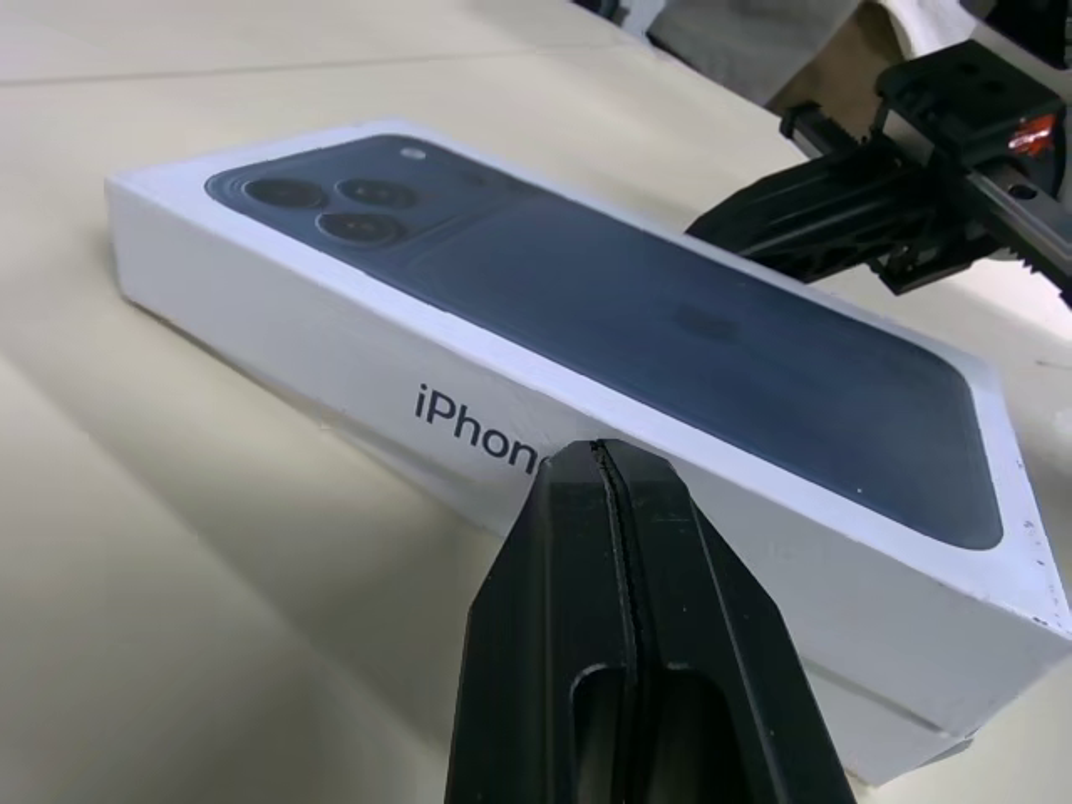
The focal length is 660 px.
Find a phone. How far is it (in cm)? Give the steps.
Location: (682, 305)
Opposite edges: (303, 152), (989, 472)
Apparent size = sqrt((989 - 303)**2 + (472 - 152)**2) = 757 px
True size ~ 16.1 cm
Depth = focal length * true size / apparent size = 660 * 16.1 / 757 = 14.0 cm
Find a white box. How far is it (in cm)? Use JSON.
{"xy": [922, 632], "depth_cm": 9.3}
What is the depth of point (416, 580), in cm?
11.3
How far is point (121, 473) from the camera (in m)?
0.110
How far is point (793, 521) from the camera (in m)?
0.093
